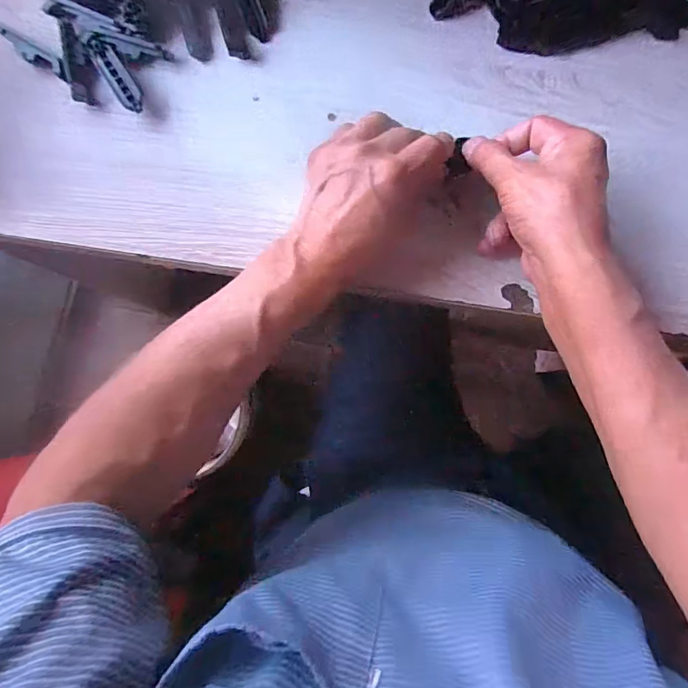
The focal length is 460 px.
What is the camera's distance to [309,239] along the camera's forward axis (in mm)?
313

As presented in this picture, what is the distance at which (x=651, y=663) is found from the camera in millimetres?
243

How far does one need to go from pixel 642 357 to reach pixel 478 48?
28.6 centimetres

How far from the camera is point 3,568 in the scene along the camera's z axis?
23.4 cm

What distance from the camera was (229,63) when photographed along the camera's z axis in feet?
1.241

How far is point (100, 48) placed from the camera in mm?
370

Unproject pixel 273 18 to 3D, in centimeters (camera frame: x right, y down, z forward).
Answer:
(-6.0, -27.5, 37.8)

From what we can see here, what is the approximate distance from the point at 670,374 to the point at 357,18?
0.360m

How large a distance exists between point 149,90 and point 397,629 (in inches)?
16.92

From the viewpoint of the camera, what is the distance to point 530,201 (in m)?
0.278

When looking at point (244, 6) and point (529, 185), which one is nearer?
point (529, 185)

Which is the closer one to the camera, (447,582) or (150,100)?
(447,582)

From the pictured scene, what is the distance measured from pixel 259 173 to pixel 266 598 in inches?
12.15

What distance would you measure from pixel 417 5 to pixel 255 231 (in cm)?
23.6

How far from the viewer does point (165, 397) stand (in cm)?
28.8

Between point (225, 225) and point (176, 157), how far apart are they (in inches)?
2.87

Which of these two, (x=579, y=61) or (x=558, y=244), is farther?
(x=579, y=61)

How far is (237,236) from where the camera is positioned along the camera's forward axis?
37.2 centimetres

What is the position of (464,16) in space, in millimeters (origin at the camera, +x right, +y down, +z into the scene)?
(101, -275, 373)

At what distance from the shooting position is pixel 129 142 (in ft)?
1.244

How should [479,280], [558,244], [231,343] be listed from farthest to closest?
[479,280] → [231,343] → [558,244]

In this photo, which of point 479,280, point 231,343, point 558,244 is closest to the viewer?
point 558,244

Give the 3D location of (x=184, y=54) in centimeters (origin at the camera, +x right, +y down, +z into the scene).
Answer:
(-13.3, -24.3, 37.6)
